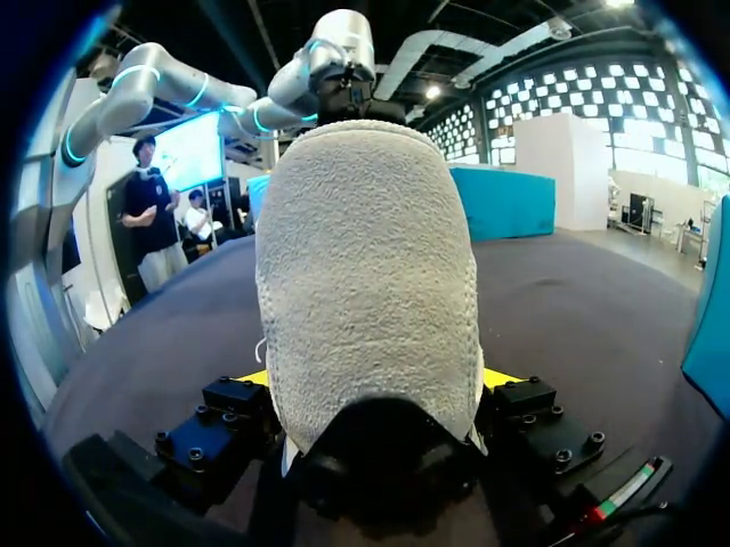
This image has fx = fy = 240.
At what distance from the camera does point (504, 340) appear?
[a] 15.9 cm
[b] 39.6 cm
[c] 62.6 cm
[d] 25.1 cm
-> a
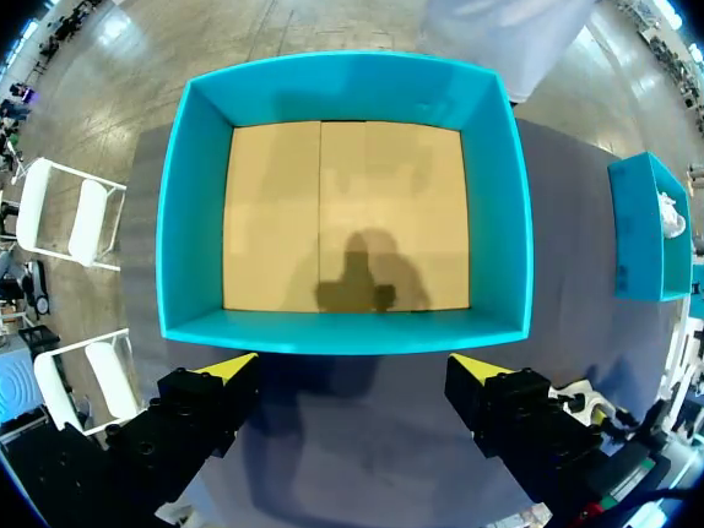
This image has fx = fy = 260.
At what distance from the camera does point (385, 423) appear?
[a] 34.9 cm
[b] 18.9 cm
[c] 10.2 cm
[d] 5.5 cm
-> a
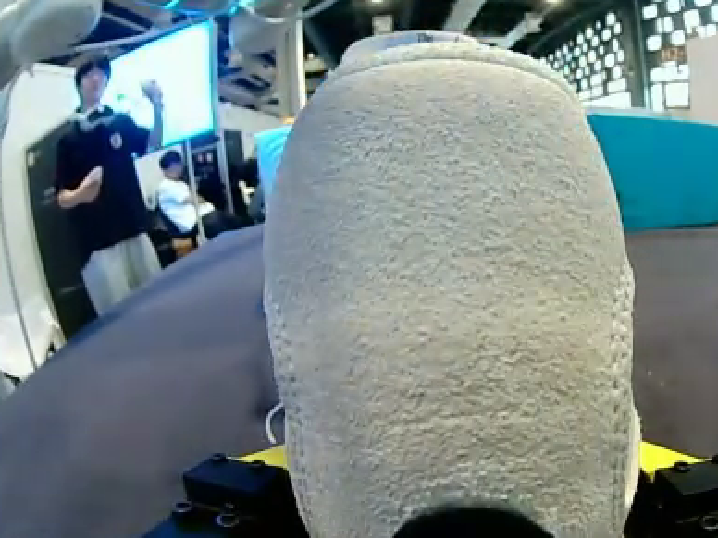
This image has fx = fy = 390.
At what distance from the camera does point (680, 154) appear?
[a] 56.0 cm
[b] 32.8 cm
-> b
